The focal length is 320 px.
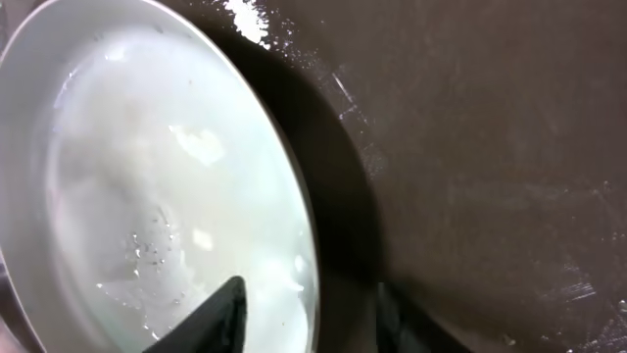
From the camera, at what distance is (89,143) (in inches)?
5.82

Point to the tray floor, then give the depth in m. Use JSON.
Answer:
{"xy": [470, 147], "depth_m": 0.088}

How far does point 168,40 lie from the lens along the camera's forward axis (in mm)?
112

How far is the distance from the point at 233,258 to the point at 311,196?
0.131 feet

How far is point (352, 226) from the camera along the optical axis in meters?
0.10

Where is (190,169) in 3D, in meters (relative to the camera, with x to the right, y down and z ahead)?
(-0.046, -0.002, 0.122)

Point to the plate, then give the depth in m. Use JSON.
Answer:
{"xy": [148, 197], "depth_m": 0.136}

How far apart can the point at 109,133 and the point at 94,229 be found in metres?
0.05

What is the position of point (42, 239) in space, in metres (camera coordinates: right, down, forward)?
(-0.148, 0.036, 0.174)

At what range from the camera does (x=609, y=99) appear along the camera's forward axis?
7.4 cm

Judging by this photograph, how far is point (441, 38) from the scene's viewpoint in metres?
0.09

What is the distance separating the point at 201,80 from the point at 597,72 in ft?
0.37

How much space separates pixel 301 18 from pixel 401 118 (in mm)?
46

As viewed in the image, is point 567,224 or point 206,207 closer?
point 567,224

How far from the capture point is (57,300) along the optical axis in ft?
0.56

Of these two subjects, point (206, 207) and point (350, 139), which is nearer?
point (350, 139)

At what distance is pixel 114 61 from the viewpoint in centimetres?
12.9

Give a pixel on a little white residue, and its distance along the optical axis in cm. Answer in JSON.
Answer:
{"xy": [250, 21], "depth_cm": 10.9}

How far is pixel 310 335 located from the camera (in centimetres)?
10.6
